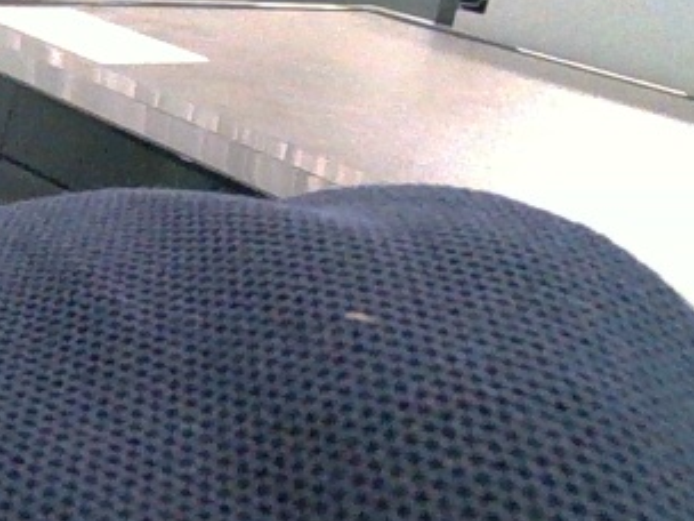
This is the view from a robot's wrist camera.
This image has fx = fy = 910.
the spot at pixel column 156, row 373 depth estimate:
6.9 centimetres
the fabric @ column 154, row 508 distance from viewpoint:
6.3 centimetres
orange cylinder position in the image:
No orange cylinder in view
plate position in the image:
Can't see any plate
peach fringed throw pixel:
Not visible
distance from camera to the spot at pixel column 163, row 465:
6.5 centimetres
